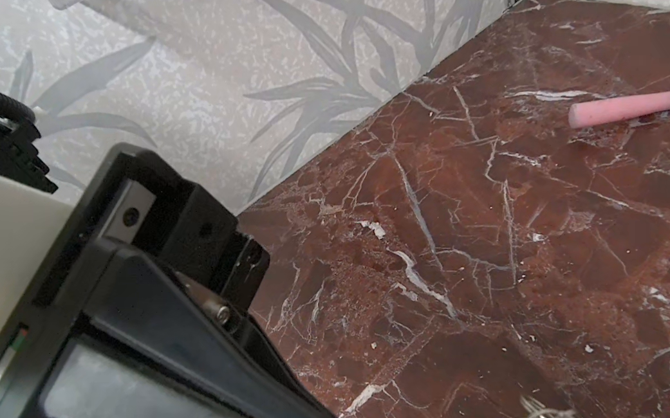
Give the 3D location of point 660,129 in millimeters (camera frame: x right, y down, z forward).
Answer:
(342, -75, 478)

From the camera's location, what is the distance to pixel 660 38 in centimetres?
57.7

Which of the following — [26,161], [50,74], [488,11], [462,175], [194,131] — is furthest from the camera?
[488,11]

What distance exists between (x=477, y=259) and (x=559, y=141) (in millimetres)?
180

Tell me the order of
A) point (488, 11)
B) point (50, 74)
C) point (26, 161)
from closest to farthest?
point (26, 161) → point (50, 74) → point (488, 11)

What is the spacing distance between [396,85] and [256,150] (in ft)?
0.933

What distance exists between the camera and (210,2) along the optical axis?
65.8 centimetres

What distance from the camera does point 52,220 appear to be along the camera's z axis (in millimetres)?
124

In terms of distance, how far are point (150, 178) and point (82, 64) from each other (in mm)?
587

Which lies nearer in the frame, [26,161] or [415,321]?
[26,161]

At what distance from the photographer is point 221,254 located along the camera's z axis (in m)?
0.163

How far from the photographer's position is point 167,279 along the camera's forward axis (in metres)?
0.114

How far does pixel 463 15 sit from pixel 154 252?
2.711 feet

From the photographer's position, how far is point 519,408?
340mm

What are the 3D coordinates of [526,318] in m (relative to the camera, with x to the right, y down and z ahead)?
(0.174, 0.095, 0.392)

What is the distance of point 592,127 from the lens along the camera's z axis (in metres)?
0.519

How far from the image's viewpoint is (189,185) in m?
0.148

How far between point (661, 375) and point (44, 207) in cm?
39.9

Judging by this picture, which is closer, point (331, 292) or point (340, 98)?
point (331, 292)

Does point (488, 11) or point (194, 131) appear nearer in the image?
point (194, 131)

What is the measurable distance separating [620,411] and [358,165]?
438 mm

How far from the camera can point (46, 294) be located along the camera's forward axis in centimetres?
12.1

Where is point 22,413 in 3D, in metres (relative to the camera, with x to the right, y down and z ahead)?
(-0.079, 0.049, 0.103)
